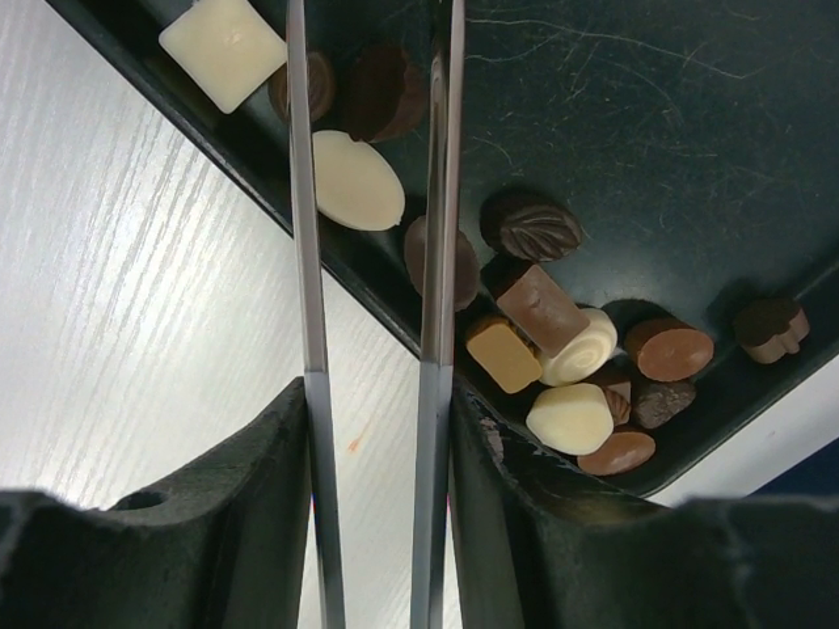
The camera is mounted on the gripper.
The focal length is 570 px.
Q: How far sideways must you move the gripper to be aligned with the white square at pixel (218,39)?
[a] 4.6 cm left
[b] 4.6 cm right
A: a
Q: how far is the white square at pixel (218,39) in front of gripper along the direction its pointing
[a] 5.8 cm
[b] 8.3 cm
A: b
